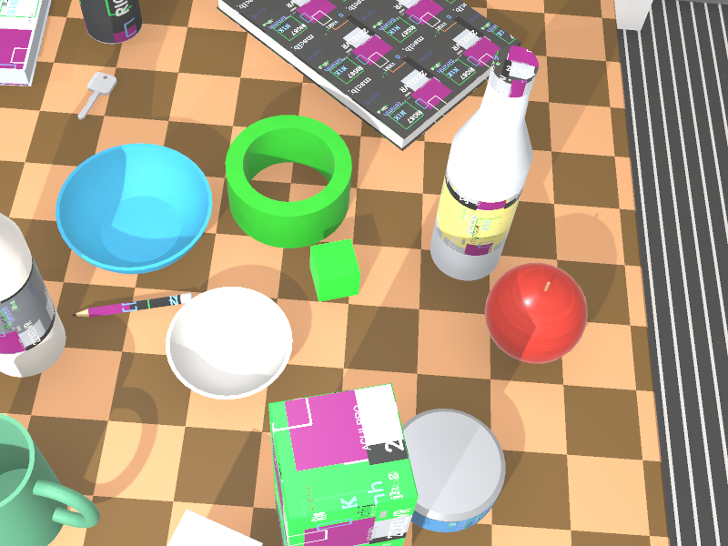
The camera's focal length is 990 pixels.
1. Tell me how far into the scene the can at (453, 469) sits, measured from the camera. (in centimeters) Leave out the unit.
70.7
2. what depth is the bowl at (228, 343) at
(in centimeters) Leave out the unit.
78.2
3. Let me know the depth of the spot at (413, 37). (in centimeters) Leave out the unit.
94.1
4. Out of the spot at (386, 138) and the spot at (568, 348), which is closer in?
spot at (568, 348)
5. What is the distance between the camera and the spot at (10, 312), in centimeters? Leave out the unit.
68.2
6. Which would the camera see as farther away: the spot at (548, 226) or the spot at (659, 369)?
spot at (659, 369)
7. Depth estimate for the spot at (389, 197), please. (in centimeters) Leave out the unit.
86.7
